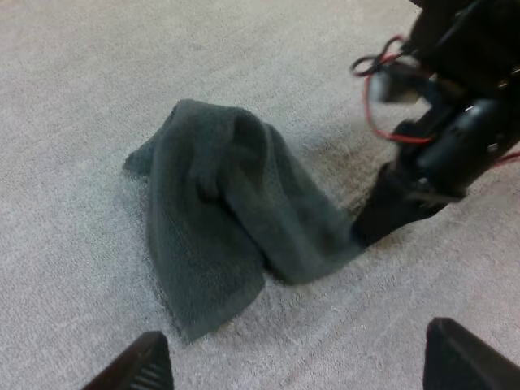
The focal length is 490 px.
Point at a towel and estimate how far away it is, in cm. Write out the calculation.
Pixel: (237, 210)
Endpoints: (147, 240), (300, 165)
Size in the image = √((300 - 147)² + (240 - 165)²) = 170 px
Real size ≈ 15.3 cm
Distance = focal length × real size / size in the image = 490 × 15.3 / 170 = 44.1 cm
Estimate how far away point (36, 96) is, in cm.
47.3
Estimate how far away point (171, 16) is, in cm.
55.5
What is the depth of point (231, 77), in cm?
52.0
